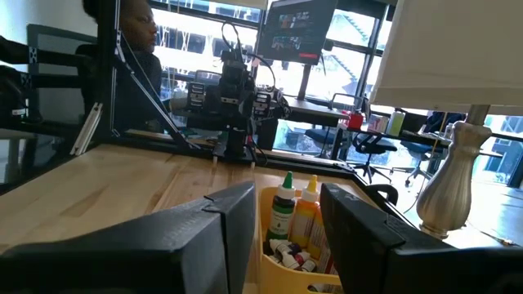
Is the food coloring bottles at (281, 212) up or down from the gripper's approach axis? down
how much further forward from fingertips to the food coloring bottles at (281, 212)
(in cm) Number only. 25.2
